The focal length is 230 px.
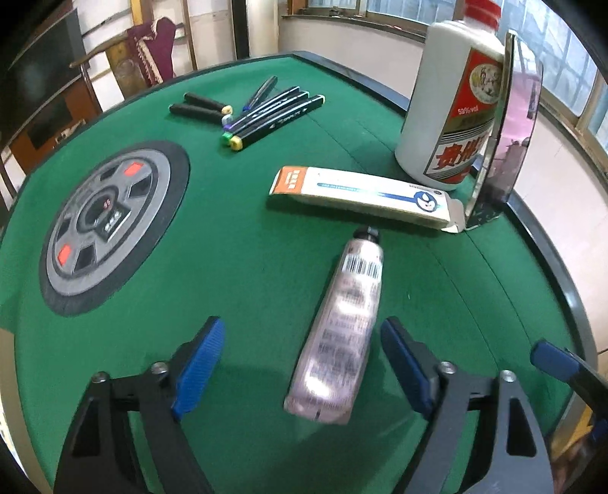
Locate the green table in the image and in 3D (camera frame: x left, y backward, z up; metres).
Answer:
(247,266), at (0.036, -0.146, -0.007)

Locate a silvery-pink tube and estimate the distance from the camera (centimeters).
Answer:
(338,334), 11.7 centimeters

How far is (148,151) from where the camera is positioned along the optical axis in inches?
8.53

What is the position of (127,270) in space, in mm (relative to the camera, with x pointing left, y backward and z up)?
(135, -142, -11)

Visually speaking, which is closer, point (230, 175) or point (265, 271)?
point (265, 271)

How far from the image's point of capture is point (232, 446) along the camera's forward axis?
9.2cm

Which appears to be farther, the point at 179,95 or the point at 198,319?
the point at 179,95

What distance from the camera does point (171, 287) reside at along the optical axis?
0.450ft

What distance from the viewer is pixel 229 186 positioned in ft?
0.60

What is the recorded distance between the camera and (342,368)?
111 millimetres

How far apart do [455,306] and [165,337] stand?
0.628 ft

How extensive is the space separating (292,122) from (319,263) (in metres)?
0.18

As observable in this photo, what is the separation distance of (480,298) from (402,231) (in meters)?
0.08

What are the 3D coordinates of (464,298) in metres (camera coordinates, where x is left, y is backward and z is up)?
(-0.115, -0.135, -0.031)

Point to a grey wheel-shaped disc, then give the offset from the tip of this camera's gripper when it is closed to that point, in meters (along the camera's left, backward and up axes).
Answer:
(106, 217), offset (0.193, -0.036, 0.073)

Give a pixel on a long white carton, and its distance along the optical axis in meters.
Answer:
[361,194], 0.152 meters

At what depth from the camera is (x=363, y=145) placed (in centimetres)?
21.5

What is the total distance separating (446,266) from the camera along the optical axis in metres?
0.15

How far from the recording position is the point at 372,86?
306mm

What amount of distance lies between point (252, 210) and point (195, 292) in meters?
0.07

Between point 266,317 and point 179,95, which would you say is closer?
point 266,317

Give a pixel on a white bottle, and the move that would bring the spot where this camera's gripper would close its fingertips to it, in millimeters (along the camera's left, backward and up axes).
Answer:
[448,110], offset (-107, 9, 141)
